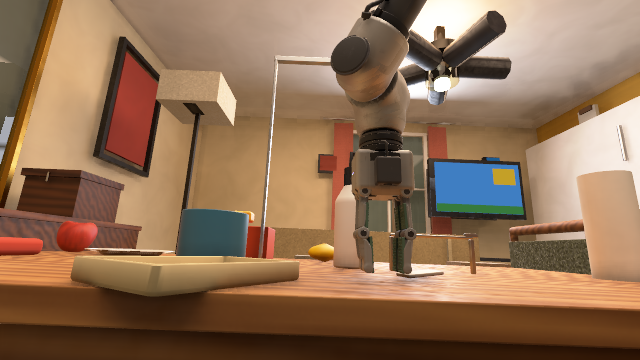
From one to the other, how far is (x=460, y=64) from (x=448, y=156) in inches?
93.45

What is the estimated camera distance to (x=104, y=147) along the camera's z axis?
93.05 inches

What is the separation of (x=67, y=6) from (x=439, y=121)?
4.321 m

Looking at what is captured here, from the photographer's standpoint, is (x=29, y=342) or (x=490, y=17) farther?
(x=490, y=17)

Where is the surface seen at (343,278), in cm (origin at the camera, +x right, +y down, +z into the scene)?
(3.1, 13.1, 39.6)

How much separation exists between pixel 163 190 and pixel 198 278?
12.026 feet

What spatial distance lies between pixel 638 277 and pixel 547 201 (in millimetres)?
3882

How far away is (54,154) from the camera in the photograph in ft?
6.633

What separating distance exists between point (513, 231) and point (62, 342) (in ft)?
5.402

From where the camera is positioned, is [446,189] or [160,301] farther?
[446,189]

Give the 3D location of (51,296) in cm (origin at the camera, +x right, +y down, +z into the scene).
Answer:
(-21.3, 9.2, 23.6)

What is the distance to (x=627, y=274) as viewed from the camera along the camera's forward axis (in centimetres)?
57.2

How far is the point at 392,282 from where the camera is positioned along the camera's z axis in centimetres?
37.0

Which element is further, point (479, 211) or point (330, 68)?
point (479, 211)

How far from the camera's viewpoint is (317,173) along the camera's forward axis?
4395mm

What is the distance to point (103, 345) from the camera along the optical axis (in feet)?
0.838

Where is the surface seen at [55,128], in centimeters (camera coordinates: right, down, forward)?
(-179.9, -35.0, 202.1)

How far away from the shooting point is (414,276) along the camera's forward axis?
40.8cm

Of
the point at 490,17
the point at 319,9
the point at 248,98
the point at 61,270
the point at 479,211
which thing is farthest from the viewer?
the point at 248,98

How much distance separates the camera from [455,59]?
2.263 meters

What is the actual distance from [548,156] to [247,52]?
382.8 cm

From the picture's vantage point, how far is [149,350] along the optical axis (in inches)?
10.03

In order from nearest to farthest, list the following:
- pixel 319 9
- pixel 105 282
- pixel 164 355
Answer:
pixel 105 282 → pixel 164 355 → pixel 319 9
